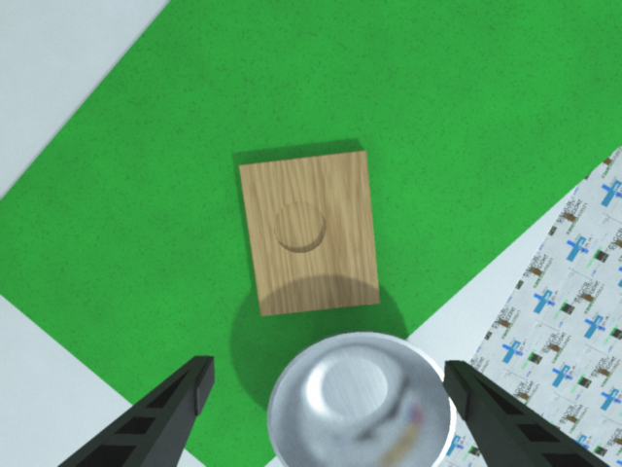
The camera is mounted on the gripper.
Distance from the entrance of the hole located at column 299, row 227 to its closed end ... 4 millimetres
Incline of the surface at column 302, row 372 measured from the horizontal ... 43°
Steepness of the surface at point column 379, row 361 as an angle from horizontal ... 5°
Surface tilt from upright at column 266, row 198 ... 90°
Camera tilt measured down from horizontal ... 80°
